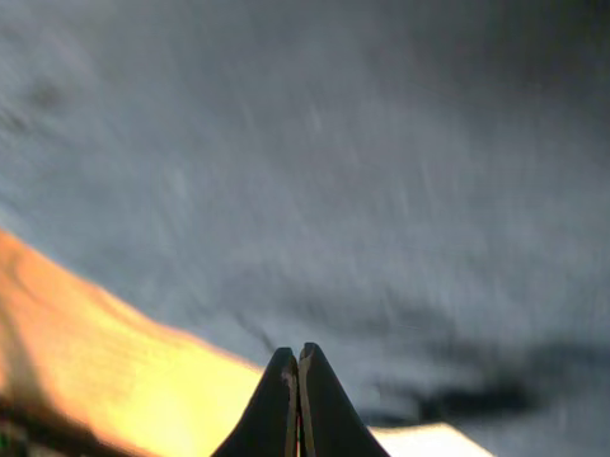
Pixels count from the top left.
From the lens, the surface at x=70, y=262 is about 0.33 metres away.
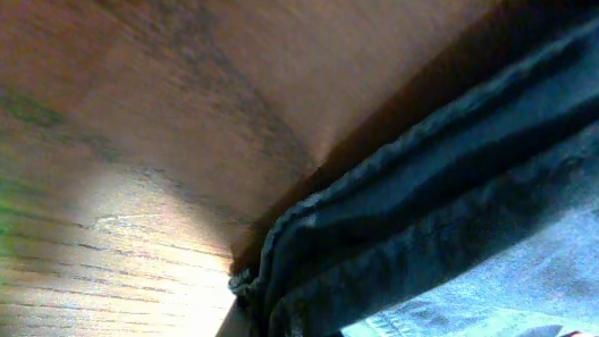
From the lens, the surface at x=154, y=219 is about 0.06 metres away.
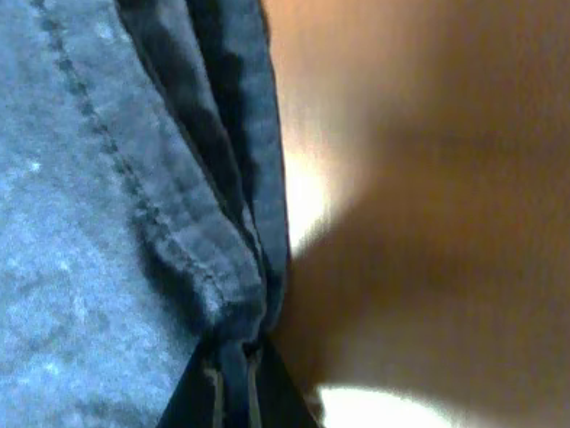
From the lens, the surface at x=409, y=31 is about 0.07 metres away.
